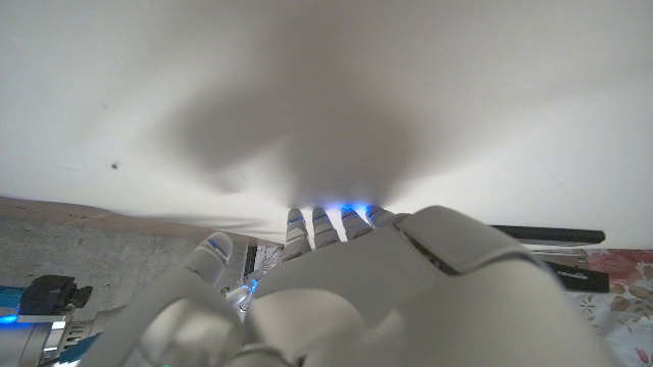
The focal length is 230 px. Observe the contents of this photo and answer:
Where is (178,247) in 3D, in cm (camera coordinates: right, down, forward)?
(-52.2, 19.6, 83.2)

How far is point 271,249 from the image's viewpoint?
93.6 cm

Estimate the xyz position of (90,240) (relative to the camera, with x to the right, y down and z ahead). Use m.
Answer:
(-0.649, 0.133, 0.642)

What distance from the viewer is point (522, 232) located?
0.233 metres

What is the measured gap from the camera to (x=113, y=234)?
685 millimetres

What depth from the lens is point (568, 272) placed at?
0.226 meters

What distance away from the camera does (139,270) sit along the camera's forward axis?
2.397 ft

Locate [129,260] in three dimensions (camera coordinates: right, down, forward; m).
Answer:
(-0.599, 0.206, 0.712)

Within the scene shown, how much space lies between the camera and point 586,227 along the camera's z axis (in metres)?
0.218

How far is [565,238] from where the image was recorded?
230 mm

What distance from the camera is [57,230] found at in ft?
1.941

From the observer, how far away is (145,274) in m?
0.743
